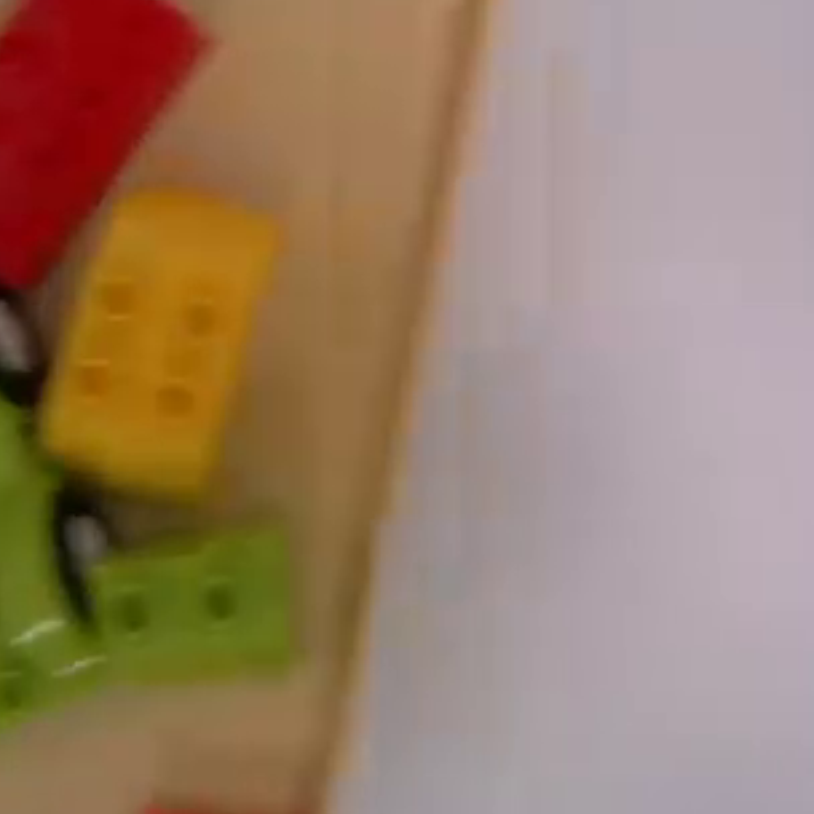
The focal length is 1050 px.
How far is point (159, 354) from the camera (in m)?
0.20
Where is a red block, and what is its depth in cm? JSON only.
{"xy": [87, 62], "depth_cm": 20.6}
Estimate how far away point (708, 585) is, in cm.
22.3
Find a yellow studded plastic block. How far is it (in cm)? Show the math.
Position in the image: (164, 309)
Edges: (114, 487), (198, 193)
Size in the image = sqrt((198 - 114)^2 + (487 - 193)^2) = 306 px
Physical size ≈ 6.1 cm
Distance from the camera = focal length * physical size / size in the image = 1050 * 6.1 / 306 = 20.9 cm
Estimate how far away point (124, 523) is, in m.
0.22
